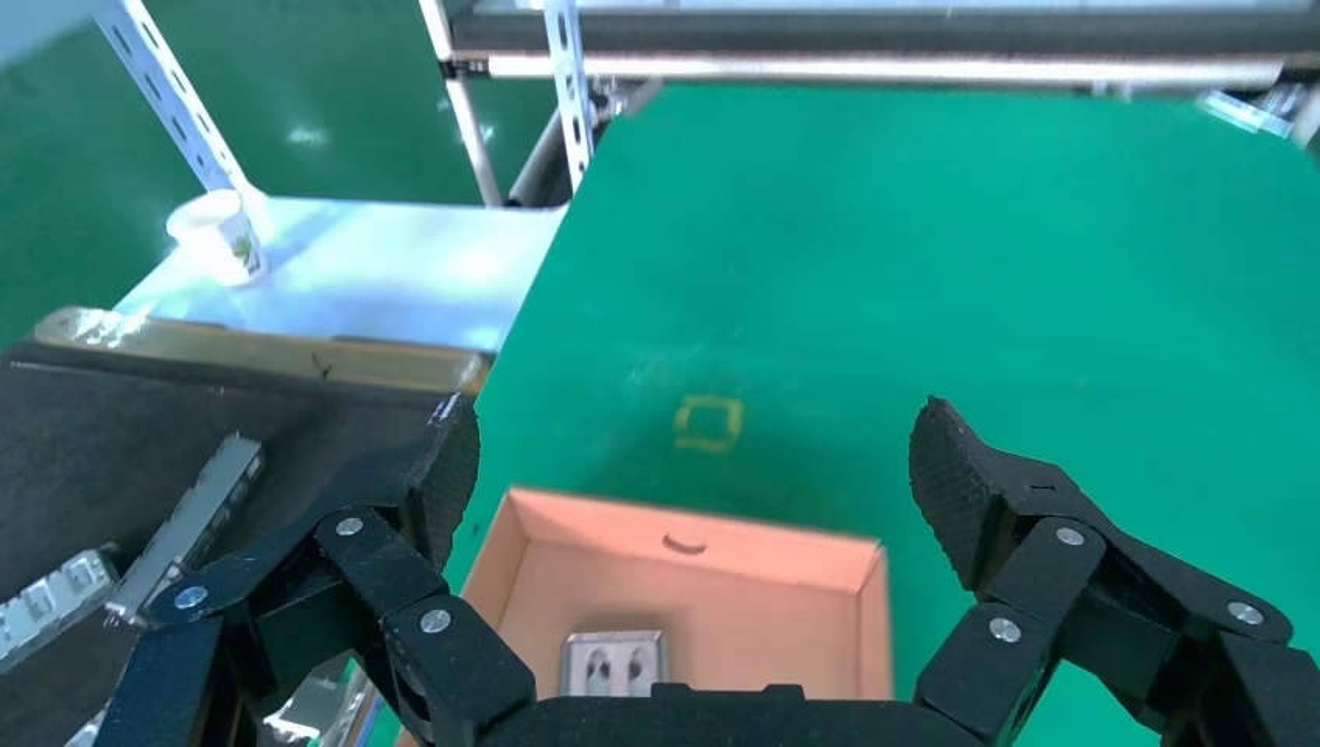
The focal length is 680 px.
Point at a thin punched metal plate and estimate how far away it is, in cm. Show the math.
Location: (617, 662)
Edge pixels: (562, 663), (667, 663)
Apparent size = 667 - 562 = 105 px
Actual size ≈ 4.8 cm
Depth = focal length * actual size / apparent size = 680 * 4.8 / 105 = 31.1 cm
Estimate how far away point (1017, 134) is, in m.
0.591
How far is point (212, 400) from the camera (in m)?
0.564
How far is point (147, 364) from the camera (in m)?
0.595
